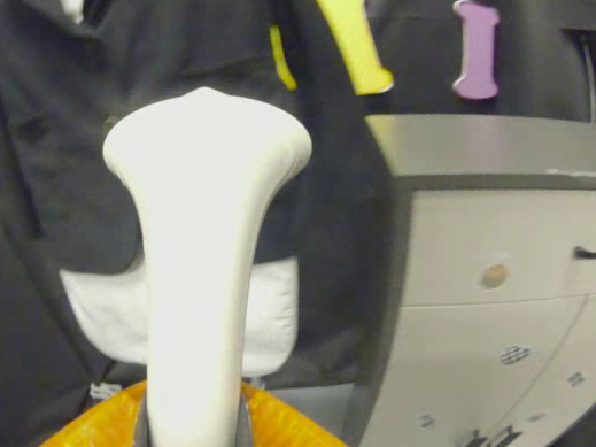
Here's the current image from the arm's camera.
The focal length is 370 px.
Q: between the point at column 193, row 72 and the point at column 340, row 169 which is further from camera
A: The point at column 340, row 169
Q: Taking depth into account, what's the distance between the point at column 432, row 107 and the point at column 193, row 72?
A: 0.649 m
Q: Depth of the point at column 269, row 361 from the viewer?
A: 0.468 m
